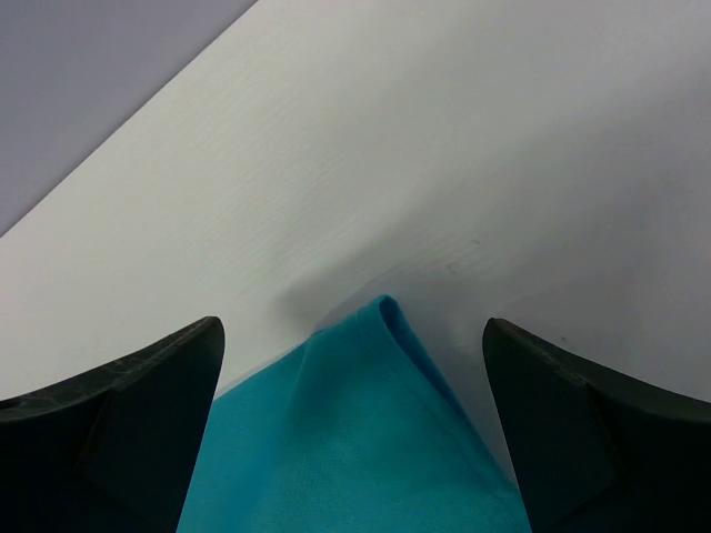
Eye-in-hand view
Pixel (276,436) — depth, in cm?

17 centimeters

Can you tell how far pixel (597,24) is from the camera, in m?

0.14 meters

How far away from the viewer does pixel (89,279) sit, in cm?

21 centimeters

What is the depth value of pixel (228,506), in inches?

7 inches

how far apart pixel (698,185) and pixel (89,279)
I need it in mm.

248 millimeters

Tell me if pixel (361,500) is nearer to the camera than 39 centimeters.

yes

